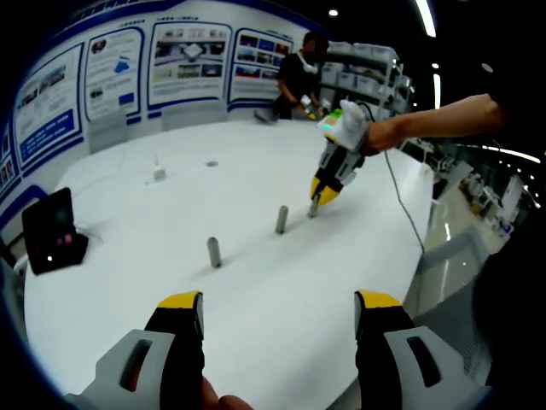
Looking at the surface at 244,77 and the surface at 406,232, the camera sits closer to the surface at 406,232.
The Euclidean distance from the surface at 406,232 to the surface at 373,137 measures 11 in.
In this image, the depth of the surface at 190,78 is roughly 58 in.
Looking through the camera, the surface at 373,137 is about 11 in away.
Of the surface at 421,183 and the surface at 241,248, the one nearer the lens is the surface at 241,248.
The surface at 404,179 lies at roughly 28 in from the camera.
